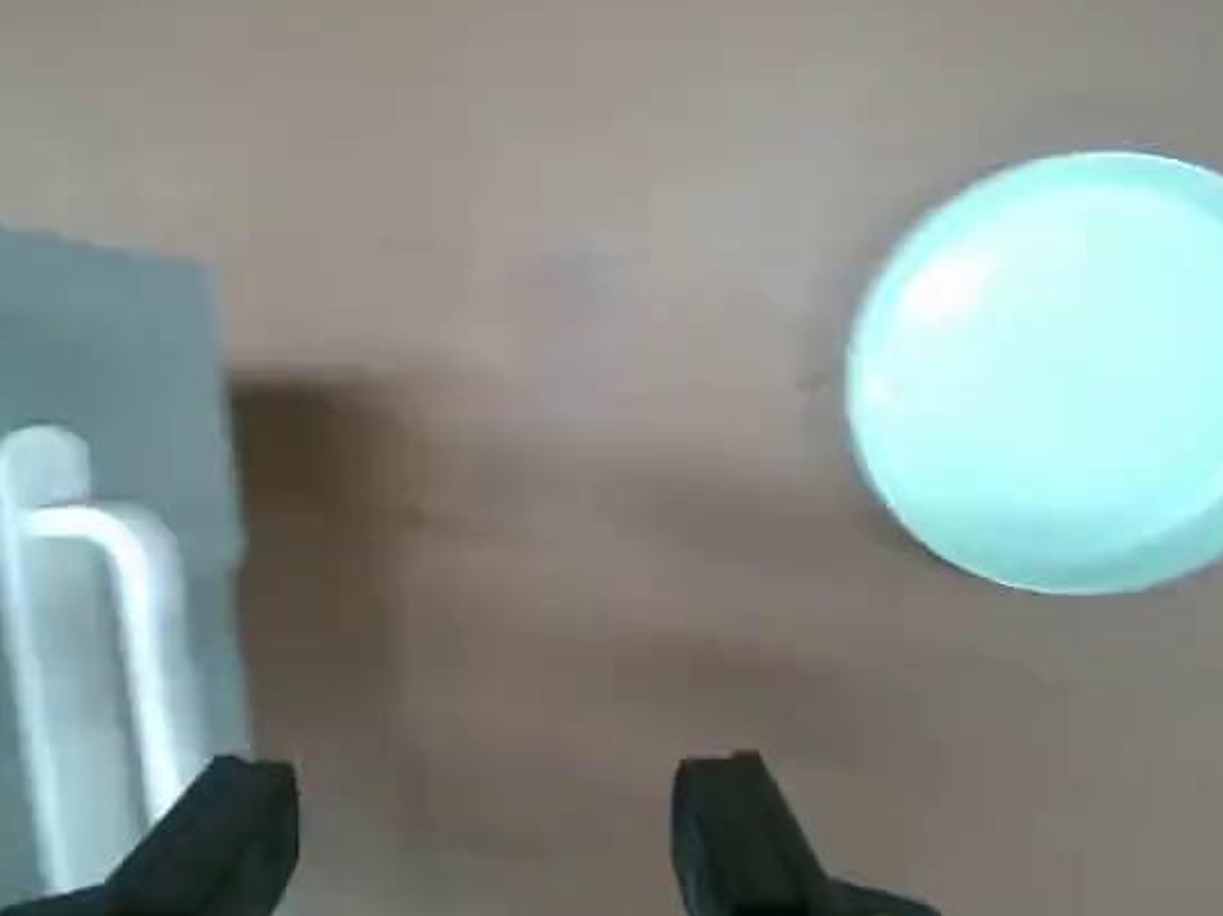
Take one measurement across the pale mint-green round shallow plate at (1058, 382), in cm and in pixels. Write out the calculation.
Physical size ≈ 18.9 cm
Edge pixels: (1057, 157), (1057, 592)
Size in pixels = 592 − 157 = 435 px
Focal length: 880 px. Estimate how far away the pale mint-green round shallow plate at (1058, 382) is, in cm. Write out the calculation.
Distance from the camera = focal length × physical size / size in pixels = 880 × 18.9 / 435 = 38.2 cm
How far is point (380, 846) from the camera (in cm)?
50.7
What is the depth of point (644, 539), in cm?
44.3
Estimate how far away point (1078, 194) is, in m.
0.374
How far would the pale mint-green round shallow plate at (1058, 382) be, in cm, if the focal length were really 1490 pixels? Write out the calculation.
Distance from the camera = focal length × physical size / size in pixels = 1490 × 18.9 / 435 = 64.7 cm
